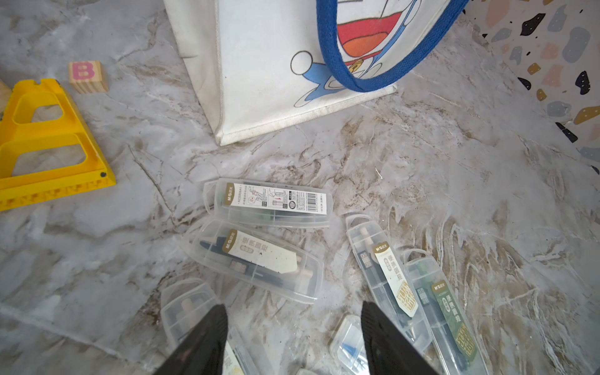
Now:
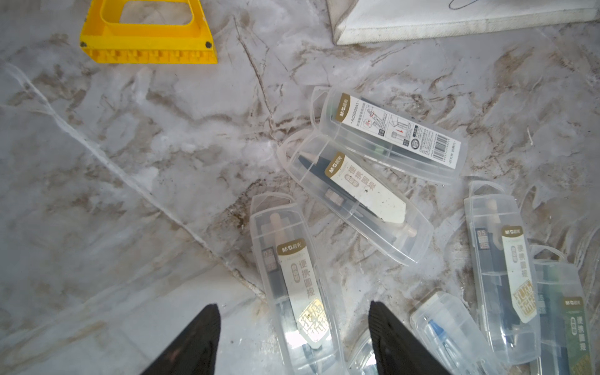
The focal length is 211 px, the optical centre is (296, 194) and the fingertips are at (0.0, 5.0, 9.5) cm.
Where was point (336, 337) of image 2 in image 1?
out of view
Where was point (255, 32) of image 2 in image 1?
[149, 152]
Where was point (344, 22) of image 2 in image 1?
[220, 131]
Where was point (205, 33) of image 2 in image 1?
[100, 165]
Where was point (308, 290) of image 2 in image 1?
[226, 361]
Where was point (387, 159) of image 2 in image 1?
[275, 222]
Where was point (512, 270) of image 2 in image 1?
[389, 277]
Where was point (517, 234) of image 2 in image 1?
[385, 248]
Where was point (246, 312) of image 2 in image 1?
out of view
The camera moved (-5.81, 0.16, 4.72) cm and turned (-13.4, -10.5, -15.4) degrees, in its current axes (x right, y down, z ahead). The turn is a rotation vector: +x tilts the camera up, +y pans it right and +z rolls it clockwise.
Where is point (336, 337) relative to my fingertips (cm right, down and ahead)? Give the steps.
In image 1: out of view, so can't triangulate
Depth ≈ 16.5 cm
Right of the camera ≈ 3.1 cm
Down from the camera ≈ 10.5 cm
From the fingertips = (right, down, depth) − fingertips = (3.1, 10.5, 16.5) − (0.0, 5.0, 9.5) = (3.1, 5.5, 7.0) cm
Between the fingers? no
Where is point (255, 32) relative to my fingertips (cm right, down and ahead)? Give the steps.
In image 1: (149, 152)
Lens distortion: small
Corrected for the turn = (149, 152) rotated by (13.4, 10.5, 15.4) degrees = (212, 71)
Shift in x = 212 − 255 = -43 px
Pixels from centre = 212 − 296 = -84 px
Depth = (focal length × move right − pixels from centre × move ahead) / shift = (211 × (-5.81) − (-84) × 4.72) / (-43) = (-1225.91 − (-396.48)) / (-43) = -829.43 / (-43) = 19.3 cm
Right of the camera ≈ -3.8 cm
Down from the camera ≈ -13.9 cm
From the fingertips = (right, down, depth) − fingertips = (-3.8, -13.9, 19.3) − (0.0, 5.0, 9.5) = (-3.8, -18.9, 9.8) cm
Between the fingers? no
